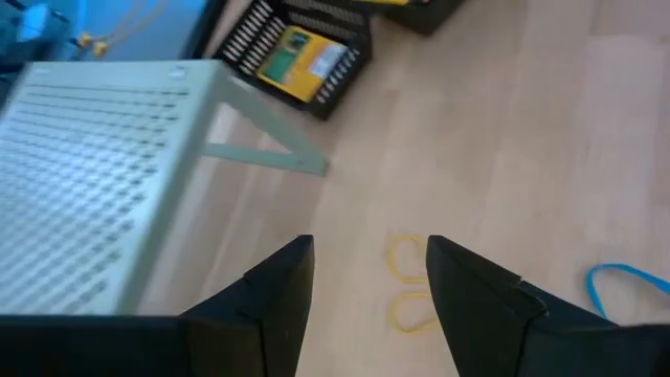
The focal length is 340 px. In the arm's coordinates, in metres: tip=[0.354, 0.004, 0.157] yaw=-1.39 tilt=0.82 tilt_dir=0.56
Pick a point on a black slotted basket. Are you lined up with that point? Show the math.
Black slotted basket: at (333, 19)
Going straight down, the gripper lands at: (434, 298)
Gap right in the picture ≈ -0.065 m
Gap up in the picture ≈ 0.266 m
Picture right, in the arm's axes = (cos(yaw), sin(yaw)) = (cos(-1.39), sin(-1.39)) = (0.180, -0.984)
Picture up, in the arm's axes = (-sin(yaw), cos(yaw)) = (0.984, 0.180)
Move = gap right · picture right + gap up · picture up = -0.065 · (0.180, -0.984) + 0.266 · (0.984, 0.180) = (0.250, 0.112) m
Goal = tip + move = (0.354, 0.004) + (0.250, 0.112) = (0.604, 0.116) m
Distance to move = √(0.250² + 0.112²) = 0.274 m
Lined up (within 0.02 m)? 0.274 ≥ 0.02, so no
